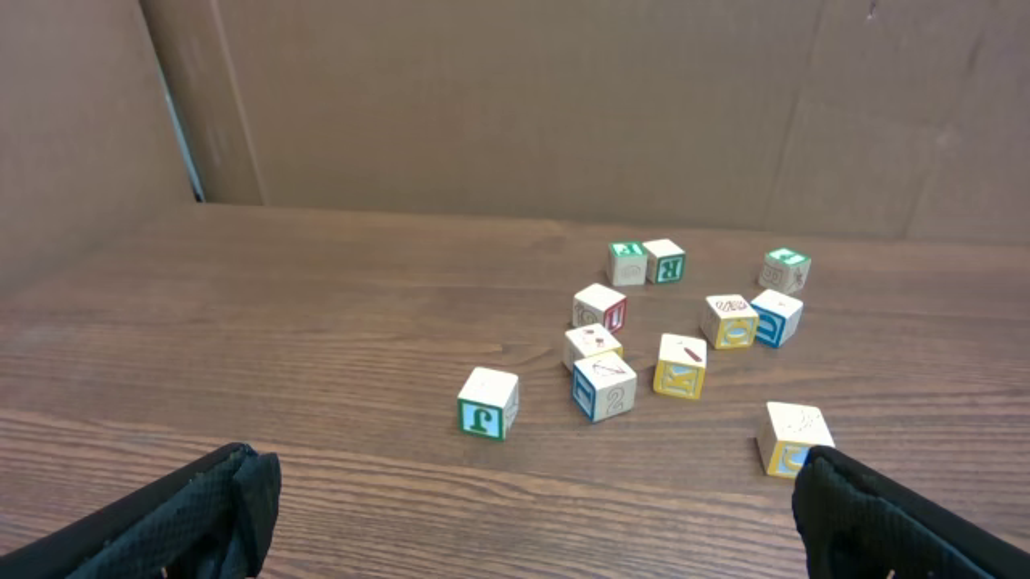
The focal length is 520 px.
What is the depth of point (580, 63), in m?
0.55
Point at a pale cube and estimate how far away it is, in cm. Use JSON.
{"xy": [488, 396], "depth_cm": 31.1}
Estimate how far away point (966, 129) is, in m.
0.51
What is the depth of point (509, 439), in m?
0.32
